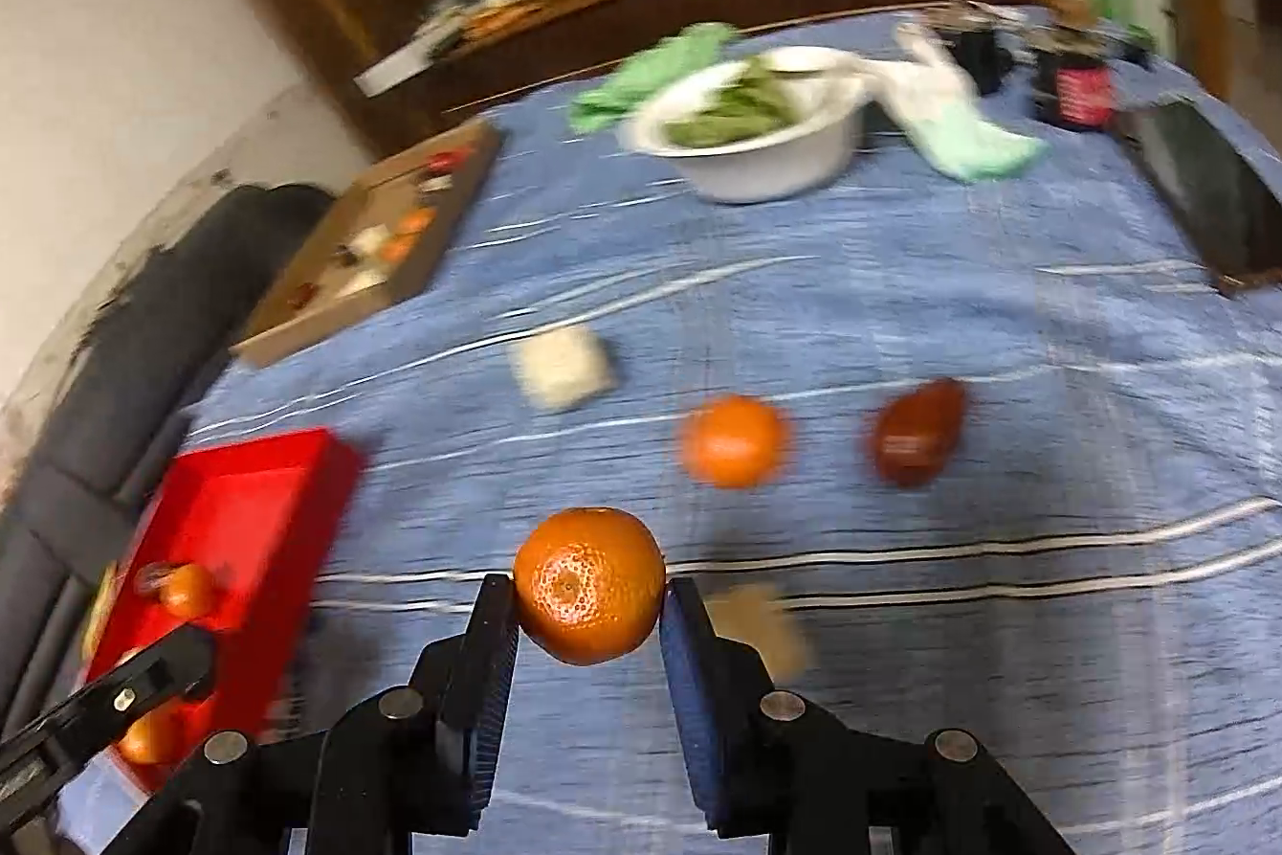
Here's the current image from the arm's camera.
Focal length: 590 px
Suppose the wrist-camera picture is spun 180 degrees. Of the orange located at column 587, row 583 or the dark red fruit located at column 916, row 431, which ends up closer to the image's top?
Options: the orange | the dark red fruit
the orange

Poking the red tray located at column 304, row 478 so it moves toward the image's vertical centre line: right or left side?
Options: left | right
left

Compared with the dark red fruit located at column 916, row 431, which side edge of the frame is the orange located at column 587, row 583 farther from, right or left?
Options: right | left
right

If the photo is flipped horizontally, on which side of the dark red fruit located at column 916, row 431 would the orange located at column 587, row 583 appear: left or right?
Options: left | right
right

